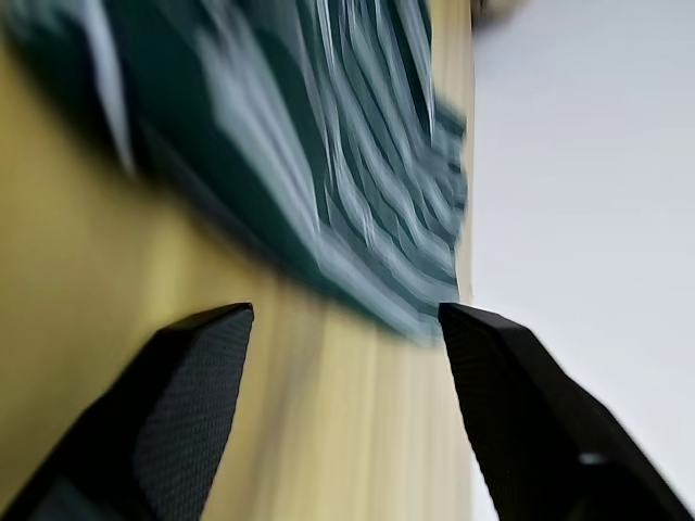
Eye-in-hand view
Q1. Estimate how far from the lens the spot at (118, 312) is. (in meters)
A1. About 0.10 m.

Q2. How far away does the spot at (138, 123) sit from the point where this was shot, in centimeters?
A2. About 10 cm.

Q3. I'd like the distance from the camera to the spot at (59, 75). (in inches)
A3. About 4 in.

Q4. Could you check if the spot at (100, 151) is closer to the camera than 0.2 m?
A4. Yes.

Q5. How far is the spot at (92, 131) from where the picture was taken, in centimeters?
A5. About 10 cm.

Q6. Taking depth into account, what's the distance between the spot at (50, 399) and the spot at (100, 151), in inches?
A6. About 3 in.

